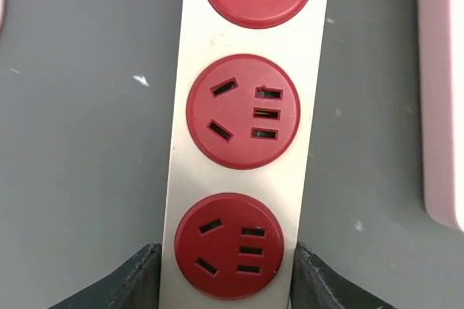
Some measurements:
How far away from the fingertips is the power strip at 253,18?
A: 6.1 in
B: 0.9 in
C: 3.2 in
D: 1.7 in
C: 3.2 in
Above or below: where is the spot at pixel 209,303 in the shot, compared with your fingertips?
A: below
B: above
A: below
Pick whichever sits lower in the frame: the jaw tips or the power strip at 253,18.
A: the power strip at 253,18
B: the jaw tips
B: the jaw tips
